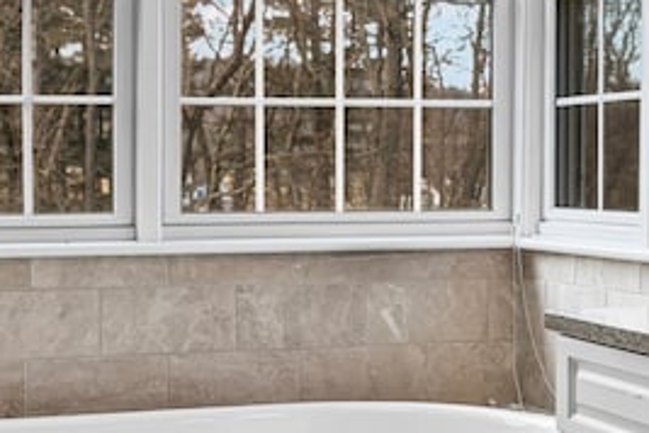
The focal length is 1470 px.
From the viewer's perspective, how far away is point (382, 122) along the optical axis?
424cm

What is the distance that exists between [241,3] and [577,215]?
1098 millimetres

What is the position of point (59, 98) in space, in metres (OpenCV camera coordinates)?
(-0.70, -0.31, 3.93)

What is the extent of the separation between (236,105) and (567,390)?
5.60ft

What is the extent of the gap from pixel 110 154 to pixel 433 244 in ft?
3.05

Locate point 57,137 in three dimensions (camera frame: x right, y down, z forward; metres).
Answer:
(-0.71, -0.21, 3.96)

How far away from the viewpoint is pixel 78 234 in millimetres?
3956

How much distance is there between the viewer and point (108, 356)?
3.92m

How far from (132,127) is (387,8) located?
2.69 feet

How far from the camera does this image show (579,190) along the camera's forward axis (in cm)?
405

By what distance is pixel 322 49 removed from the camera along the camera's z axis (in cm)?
417

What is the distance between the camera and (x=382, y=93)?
13.9 ft

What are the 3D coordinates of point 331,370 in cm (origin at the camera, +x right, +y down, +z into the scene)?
(2, 43, 410)

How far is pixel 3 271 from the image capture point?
384 cm

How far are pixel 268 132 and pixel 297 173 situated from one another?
15 centimetres

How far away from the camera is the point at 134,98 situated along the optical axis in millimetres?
3967

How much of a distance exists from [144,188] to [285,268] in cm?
45

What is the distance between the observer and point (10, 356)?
385cm
